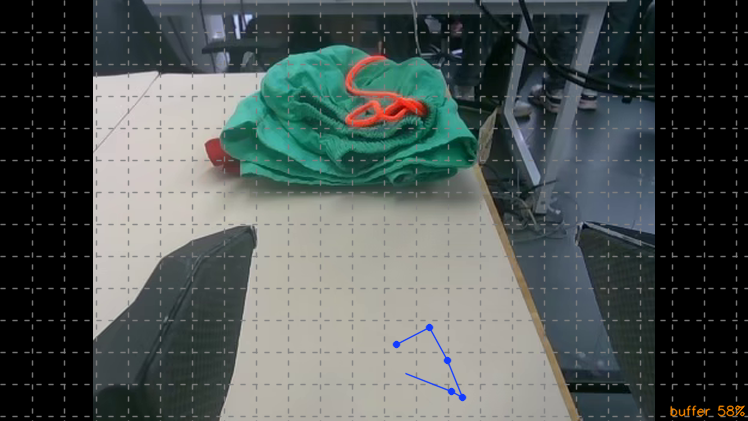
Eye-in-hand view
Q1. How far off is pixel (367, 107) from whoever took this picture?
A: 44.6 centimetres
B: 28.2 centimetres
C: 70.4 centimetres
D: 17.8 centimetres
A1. A: 44.6 centimetres

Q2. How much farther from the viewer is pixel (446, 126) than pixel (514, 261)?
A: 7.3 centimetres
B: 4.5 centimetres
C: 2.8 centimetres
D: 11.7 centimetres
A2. A: 7.3 centimetres

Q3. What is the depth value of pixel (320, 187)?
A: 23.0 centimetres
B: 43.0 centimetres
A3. B: 43.0 centimetres

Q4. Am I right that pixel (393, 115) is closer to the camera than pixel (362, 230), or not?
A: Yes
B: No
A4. B: No

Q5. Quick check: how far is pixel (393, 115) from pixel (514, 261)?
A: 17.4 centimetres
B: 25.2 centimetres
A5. A: 17.4 centimetres

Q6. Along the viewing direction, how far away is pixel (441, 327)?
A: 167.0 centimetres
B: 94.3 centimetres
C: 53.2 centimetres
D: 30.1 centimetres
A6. D: 30.1 centimetres

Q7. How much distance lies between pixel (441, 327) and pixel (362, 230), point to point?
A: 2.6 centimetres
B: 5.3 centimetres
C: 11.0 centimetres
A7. C: 11.0 centimetres

